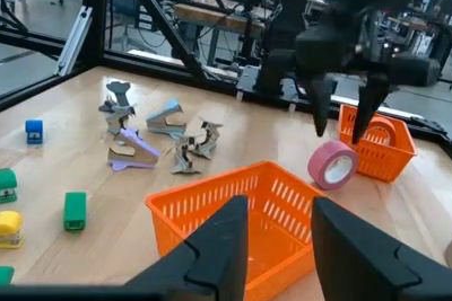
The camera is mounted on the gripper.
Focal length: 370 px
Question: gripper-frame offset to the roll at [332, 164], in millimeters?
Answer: 96 millimeters right; 123 millimeters down; 336 millimeters forward.

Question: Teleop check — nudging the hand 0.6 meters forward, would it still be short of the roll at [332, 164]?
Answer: No.

